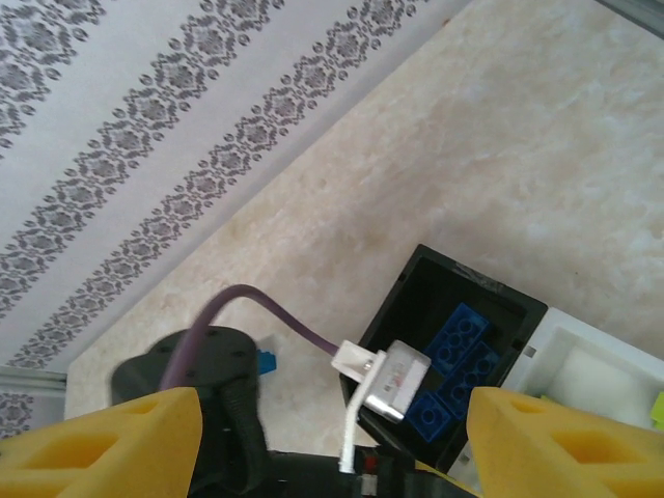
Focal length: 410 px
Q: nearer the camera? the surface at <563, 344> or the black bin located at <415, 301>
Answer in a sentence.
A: Out of the surface at <563, 344> and the black bin located at <415, 301>, closest to the camera is the surface at <563, 344>.
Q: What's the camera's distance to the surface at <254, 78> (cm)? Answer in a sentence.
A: The surface at <254, 78> sits 54.2 cm from the camera.
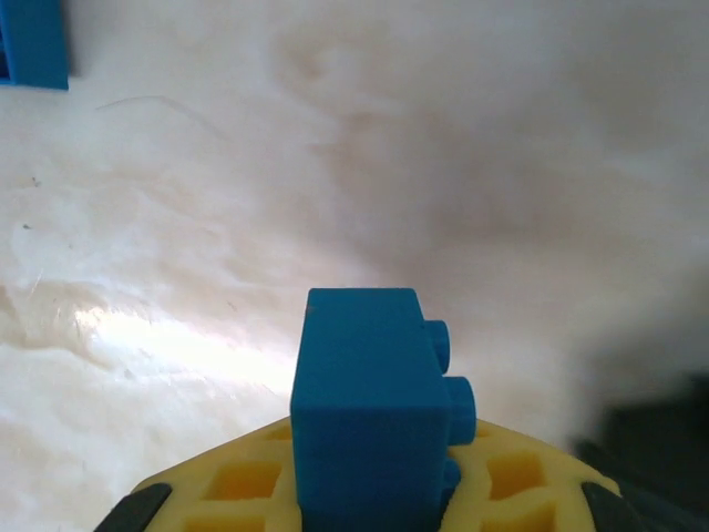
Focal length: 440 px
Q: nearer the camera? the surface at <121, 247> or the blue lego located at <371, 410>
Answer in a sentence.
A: Out of the surface at <121, 247> and the blue lego located at <371, 410>, closest to the camera is the blue lego located at <371, 410>.
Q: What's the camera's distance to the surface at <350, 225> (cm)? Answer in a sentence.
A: The surface at <350, 225> sits 12.7 cm from the camera.
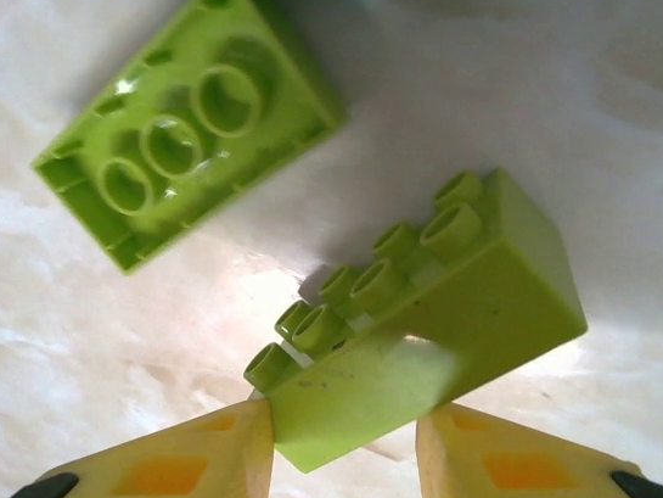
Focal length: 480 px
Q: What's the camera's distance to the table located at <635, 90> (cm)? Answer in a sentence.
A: The table located at <635, 90> sits 7.7 cm from the camera.
